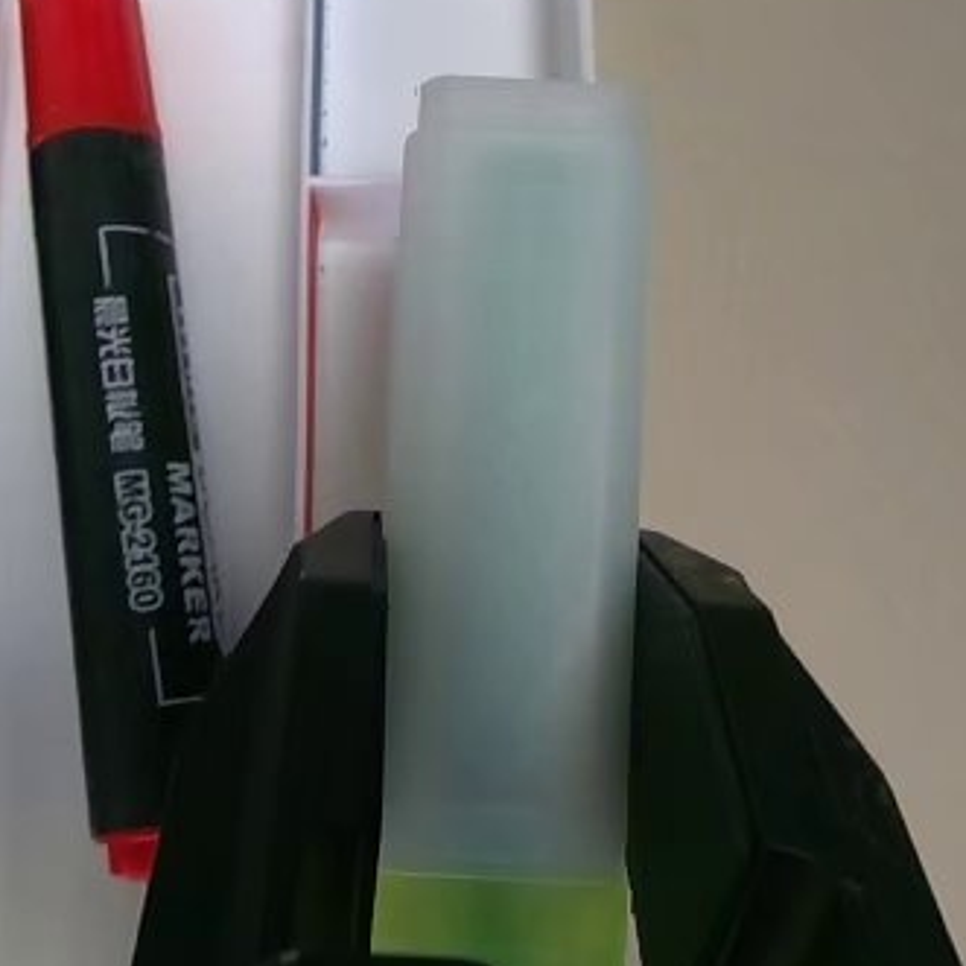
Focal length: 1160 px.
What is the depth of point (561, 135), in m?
0.108
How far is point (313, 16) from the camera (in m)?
0.164
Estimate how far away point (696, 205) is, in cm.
16.0
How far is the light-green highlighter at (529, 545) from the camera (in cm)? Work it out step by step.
Actual size: about 2.3 cm
Opposite edges: (385, 542), (636, 548)
Size in pixels = sqrt((636 - 385)^2 + (548 - 542)^2) = 251 px
Depth = focal length * actual size / size in pixels = 1160 * 2.3 / 251 = 10.6 cm
